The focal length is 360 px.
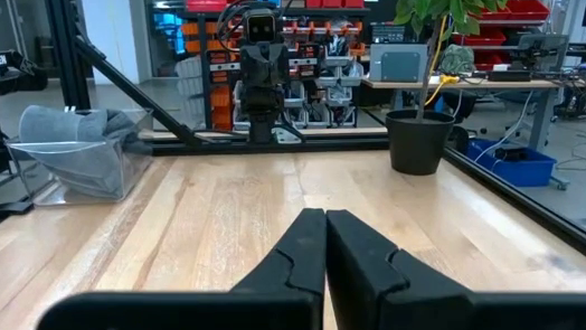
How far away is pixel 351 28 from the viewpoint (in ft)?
6.761

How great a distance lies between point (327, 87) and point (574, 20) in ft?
13.327

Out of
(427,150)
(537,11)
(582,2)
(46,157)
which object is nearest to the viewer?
(46,157)

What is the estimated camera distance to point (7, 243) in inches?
17.12

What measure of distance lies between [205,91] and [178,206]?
2.057m

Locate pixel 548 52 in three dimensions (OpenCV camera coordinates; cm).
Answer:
(202.8, -89.7, 285.4)

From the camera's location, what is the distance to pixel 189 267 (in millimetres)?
394

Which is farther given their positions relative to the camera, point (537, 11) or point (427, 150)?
point (537, 11)

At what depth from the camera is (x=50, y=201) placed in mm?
533

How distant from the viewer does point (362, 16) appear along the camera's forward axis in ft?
6.816

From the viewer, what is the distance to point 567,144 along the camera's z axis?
3179mm

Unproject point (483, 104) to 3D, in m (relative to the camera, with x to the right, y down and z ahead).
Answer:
(1.918, -0.609, 3.642)

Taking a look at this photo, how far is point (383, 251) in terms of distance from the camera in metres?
0.075

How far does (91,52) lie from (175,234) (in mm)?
419

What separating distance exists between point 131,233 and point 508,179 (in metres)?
2.623

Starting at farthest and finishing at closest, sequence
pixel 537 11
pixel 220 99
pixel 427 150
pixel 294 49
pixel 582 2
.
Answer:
1. pixel 582 2
2. pixel 537 11
3. pixel 220 99
4. pixel 294 49
5. pixel 427 150

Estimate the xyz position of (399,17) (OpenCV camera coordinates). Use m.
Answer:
(0.167, -0.231, 0.560)

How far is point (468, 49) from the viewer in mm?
2864

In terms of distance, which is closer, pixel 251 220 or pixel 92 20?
pixel 251 220

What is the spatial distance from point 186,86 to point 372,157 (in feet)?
6.875

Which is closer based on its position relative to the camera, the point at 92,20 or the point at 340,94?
the point at 340,94

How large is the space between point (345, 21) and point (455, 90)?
0.836 meters

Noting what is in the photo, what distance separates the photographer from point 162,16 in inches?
180.19
